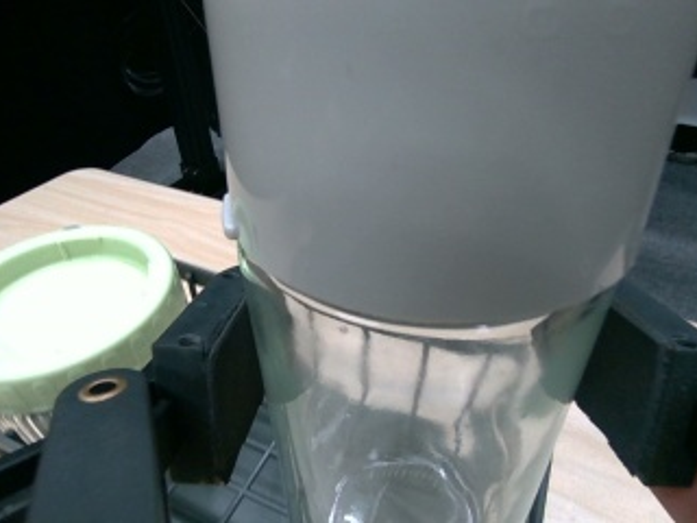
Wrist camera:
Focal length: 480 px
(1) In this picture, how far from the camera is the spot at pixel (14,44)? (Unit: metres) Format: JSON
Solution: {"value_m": 1.199}
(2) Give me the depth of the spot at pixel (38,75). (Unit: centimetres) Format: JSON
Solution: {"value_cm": 126.6}
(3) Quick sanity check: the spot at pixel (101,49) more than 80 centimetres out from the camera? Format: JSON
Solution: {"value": true}
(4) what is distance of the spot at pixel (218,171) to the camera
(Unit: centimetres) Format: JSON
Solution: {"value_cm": 163.4}
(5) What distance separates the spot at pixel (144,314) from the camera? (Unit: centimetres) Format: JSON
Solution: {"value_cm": 16.0}
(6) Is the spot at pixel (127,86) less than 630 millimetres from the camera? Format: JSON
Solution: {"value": false}
